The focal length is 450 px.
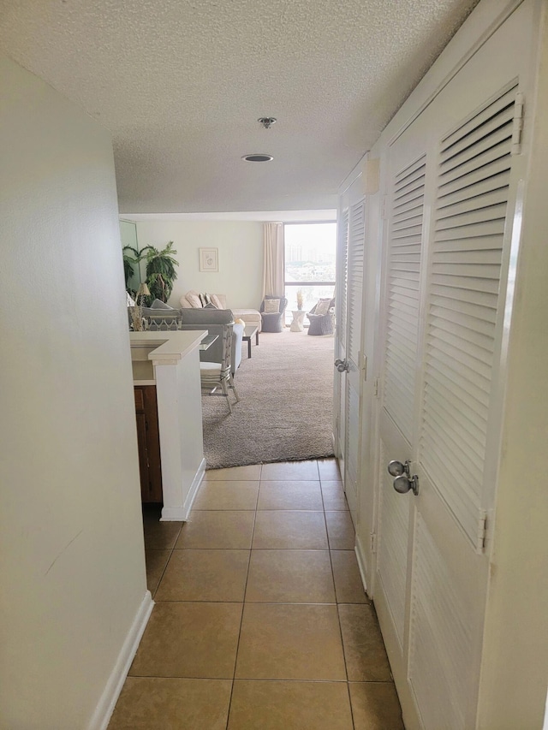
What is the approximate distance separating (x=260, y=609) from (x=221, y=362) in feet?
10.4

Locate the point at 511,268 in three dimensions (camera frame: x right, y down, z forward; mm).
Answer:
(376, -153, 711)

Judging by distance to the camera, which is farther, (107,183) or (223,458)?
(223,458)

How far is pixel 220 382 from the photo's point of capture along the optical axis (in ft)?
15.0

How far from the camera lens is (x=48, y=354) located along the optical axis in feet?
3.84

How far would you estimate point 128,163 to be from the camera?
2033 millimetres

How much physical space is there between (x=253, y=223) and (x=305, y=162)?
26.3ft

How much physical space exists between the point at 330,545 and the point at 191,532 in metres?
0.81

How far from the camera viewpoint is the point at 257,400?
16.2 ft

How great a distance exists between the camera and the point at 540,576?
0.73 metres

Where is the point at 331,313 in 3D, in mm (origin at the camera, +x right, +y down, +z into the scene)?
(1157, -1028, 9000)

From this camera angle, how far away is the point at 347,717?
1.51 meters

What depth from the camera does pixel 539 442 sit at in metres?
0.72

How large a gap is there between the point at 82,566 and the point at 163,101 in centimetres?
139

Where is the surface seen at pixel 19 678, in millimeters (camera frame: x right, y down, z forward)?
(-576, 708, 1017)

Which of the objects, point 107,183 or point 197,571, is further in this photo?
point 197,571

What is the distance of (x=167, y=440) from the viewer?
2652 millimetres

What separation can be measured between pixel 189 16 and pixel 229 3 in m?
0.09

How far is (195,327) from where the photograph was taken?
533 centimetres

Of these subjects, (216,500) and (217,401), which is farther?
(217,401)

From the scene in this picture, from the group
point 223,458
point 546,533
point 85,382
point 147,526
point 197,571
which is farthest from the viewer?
point 223,458

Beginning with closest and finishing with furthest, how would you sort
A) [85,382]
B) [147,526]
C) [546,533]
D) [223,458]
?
[546,533], [85,382], [147,526], [223,458]

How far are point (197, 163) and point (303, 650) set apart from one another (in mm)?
2135
